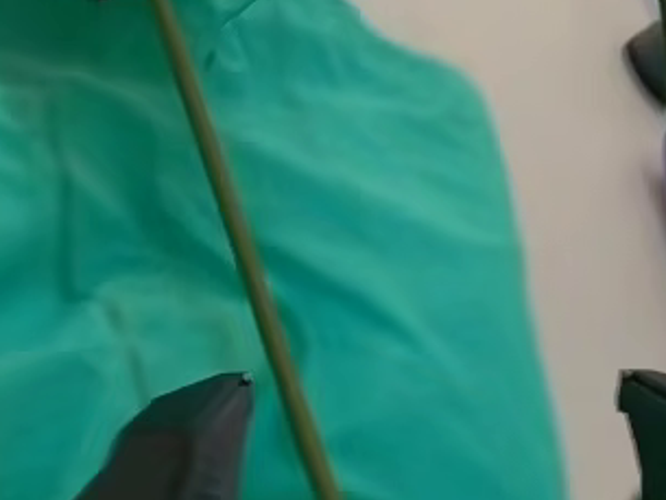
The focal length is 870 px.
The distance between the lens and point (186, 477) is 0.072m.
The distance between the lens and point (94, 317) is 0.214m.
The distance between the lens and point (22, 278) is 0.207m.
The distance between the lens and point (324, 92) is 0.339m.
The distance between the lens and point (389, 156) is 0.348m.
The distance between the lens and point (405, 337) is 0.298m.
